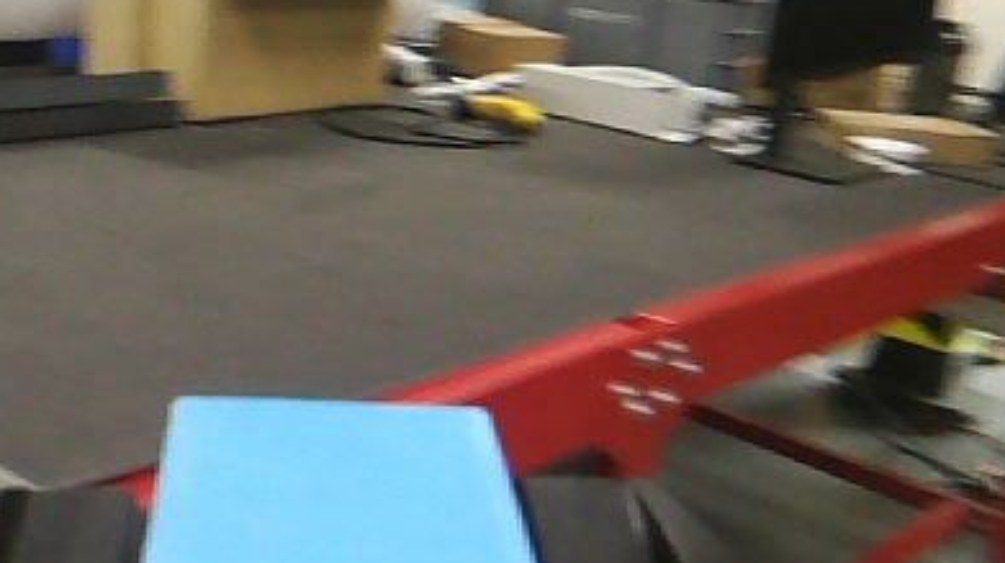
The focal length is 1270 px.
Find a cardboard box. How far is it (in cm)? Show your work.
Position in the image: (479, 42)
Edge pixels: (438, 44), (564, 44)
Apparent size = 564 − 438 = 126 px
Actual size ≈ 23.5 cm
Depth = focal length × actual size ÷ apparent size = 1270 × 23.5 ÷ 126 = 236.9 cm
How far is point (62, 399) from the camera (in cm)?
89.0
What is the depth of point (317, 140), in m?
1.807
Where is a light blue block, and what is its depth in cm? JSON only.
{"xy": [335, 543], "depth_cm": 9.8}
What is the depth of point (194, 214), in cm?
138.5
